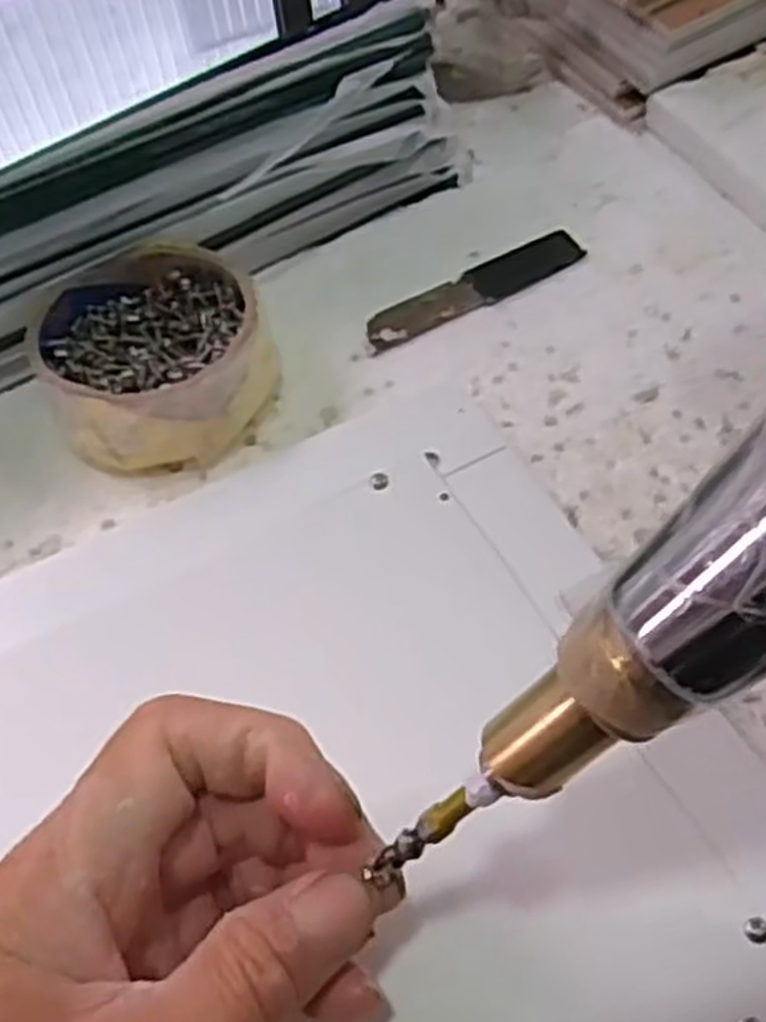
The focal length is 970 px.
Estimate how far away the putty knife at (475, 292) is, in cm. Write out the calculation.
Opposite edges: (367, 338), (578, 243)
Real size parallel to the image plane: about 9.5 cm
Size in pixels = sqrt((578 - 367)^2 + (338 - 243)^2) = 231 px
Distance from the camera = focal length * real size / size in pixels = 970 * 9.5 / 231 = 39.9 cm
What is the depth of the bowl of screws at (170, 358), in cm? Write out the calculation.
Opposite edges: (56, 416), (266, 321)
Real size parallel to the image plane: about 8.6 cm
Size in pixels = sqrt((266 - 56)^2 + (416 - 321)^2) = 230 px
Distance from the camera = focal length * real size / size in pixels = 970 * 8.6 / 230 = 36.3 cm
